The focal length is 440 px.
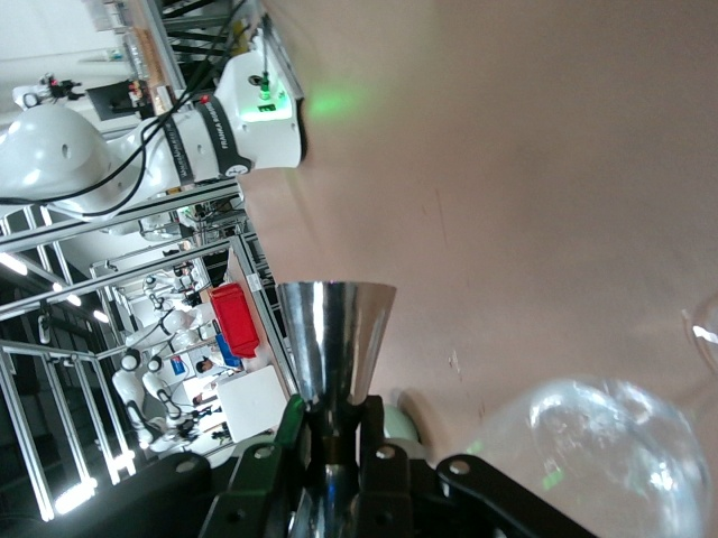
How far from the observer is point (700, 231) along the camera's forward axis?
0.236 metres

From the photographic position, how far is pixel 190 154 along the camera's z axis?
0.665 meters

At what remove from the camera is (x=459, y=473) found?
0.352 feet

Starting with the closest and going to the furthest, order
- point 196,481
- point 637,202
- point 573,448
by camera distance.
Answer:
point 196,481 → point 573,448 → point 637,202

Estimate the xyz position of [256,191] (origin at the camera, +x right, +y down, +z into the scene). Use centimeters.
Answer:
(-29.2, -22.8, 119.6)

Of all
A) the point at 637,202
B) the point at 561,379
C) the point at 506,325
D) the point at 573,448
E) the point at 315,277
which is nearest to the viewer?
the point at 573,448

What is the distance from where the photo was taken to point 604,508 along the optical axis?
178mm

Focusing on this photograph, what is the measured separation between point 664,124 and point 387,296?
198 mm

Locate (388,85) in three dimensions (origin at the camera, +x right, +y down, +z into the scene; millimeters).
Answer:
(28, -199, 457)

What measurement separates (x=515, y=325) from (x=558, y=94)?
0.204 meters

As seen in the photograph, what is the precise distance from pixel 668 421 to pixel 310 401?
147 mm

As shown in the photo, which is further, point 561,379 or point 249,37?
point 249,37

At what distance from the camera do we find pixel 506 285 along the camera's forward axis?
0.395 m

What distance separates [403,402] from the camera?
2.387ft

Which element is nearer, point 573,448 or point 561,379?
point 573,448

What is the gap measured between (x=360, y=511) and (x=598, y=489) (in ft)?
0.463

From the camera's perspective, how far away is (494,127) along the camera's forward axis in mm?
344

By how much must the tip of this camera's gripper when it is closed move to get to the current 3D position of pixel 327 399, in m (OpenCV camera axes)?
(-0.001, -0.021, -0.021)

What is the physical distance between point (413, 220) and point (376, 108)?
0.134 meters

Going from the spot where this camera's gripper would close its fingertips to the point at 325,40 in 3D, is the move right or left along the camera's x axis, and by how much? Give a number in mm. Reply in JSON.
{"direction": "left", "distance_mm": 36}

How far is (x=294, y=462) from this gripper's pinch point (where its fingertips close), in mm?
39

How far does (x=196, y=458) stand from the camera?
4.48 inches

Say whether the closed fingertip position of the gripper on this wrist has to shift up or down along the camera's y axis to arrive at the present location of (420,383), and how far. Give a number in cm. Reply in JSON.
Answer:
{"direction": "down", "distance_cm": 10.0}

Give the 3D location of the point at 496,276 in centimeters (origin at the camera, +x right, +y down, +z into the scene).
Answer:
(12.4, 0.2, 40.4)

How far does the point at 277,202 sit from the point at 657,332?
0.879 meters

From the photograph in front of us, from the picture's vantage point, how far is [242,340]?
2.230 meters
